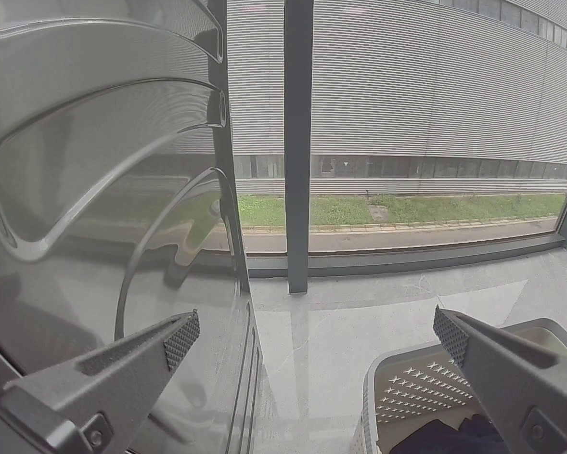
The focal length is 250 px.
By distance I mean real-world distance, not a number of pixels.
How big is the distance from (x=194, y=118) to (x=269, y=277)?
0.799 metres

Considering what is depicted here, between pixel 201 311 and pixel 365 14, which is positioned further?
pixel 365 14

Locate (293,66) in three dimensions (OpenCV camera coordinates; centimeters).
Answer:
(1.8, -37.4, 51.3)

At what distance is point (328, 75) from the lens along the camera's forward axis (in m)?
0.653

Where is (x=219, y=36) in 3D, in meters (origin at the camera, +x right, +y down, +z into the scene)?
(-0.087, -0.234, 0.256)

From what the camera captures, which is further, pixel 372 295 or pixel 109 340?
pixel 372 295

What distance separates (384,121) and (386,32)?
28.6cm

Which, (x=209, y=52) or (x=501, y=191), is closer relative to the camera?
(x=209, y=52)

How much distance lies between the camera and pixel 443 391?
0.397 m

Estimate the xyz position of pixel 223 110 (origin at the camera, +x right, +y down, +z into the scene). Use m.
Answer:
(-0.084, -0.155, 0.311)

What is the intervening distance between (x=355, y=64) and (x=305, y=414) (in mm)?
958

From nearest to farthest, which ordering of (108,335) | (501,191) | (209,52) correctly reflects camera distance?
(108,335) → (209,52) → (501,191)

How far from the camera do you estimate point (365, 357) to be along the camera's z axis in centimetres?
65.8

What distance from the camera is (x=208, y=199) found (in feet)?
0.916

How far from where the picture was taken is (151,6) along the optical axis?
0.121 meters

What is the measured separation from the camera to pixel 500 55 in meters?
0.547

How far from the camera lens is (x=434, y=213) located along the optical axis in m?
0.894

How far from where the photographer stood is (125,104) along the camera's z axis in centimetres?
12.6

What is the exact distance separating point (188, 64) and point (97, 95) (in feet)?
0.411

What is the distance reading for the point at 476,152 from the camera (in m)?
0.751

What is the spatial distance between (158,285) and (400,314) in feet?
2.637

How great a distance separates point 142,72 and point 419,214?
3.255 feet

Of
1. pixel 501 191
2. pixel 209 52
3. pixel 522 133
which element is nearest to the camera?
pixel 209 52
